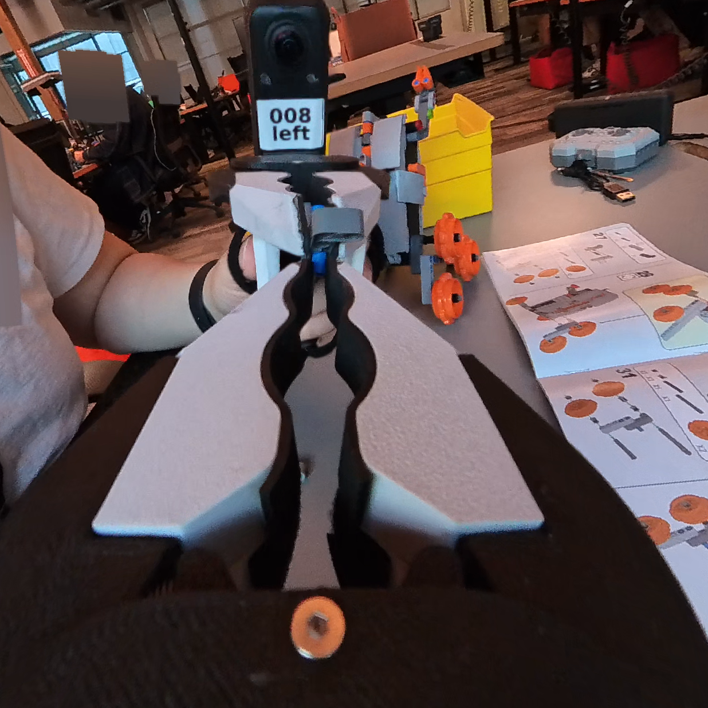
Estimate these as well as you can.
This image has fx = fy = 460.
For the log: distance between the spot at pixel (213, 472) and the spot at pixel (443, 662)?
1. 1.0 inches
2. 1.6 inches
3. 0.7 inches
2
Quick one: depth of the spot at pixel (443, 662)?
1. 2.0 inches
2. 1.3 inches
1
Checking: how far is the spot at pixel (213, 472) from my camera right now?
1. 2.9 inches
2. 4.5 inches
1
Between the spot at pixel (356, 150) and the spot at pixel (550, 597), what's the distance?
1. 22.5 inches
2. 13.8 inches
2
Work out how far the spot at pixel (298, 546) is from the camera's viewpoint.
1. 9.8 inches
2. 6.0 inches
1
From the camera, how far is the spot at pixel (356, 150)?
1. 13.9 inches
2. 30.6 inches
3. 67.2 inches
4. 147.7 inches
1
